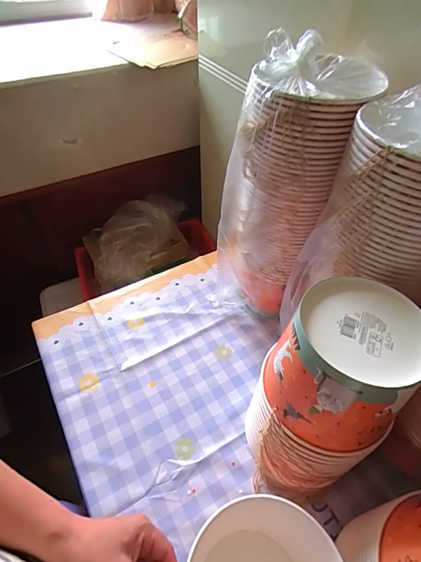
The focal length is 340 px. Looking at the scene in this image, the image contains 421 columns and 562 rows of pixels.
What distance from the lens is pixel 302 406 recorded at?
35.7cm

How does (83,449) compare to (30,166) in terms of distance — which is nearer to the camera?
(83,449)

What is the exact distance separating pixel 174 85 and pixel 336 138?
826 millimetres

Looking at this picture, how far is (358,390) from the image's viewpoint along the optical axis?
0.988 feet

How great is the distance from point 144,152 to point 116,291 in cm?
74.6

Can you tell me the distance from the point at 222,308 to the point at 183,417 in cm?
24.6

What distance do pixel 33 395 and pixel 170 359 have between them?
113.0 centimetres

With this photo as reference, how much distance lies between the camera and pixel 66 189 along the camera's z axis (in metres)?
1.07

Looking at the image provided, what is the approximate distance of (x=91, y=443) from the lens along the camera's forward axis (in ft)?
1.78

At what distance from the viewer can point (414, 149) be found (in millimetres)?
307

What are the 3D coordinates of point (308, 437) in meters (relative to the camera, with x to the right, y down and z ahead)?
(0.109, 0.175, 0.377)

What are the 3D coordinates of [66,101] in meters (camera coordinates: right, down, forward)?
(-0.348, -0.433, 0.816)

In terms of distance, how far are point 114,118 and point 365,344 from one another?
1.05 metres

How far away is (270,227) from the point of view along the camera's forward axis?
53.3 cm

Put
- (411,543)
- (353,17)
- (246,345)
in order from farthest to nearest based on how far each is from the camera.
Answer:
(246,345) → (353,17) → (411,543)

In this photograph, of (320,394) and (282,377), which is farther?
(282,377)

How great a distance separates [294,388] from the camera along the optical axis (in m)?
0.36

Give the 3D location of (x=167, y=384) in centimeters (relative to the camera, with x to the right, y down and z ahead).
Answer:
(-7.9, 18.7, 61.4)

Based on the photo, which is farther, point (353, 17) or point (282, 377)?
point (353, 17)

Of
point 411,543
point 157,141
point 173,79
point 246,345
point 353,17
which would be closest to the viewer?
point 411,543

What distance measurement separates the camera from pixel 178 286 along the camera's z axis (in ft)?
2.55

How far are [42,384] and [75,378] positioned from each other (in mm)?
1020

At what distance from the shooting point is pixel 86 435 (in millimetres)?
550
